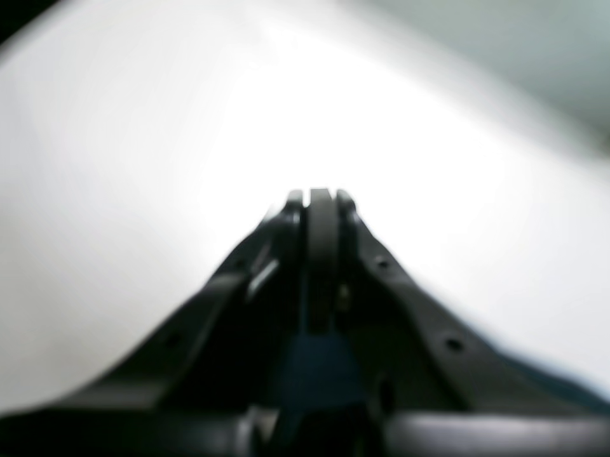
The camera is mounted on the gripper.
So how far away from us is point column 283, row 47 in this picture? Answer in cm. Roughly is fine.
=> approx. 47 cm
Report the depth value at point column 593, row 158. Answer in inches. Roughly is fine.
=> approx. 24 in
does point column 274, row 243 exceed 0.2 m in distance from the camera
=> no
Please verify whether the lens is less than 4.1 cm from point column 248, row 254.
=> no
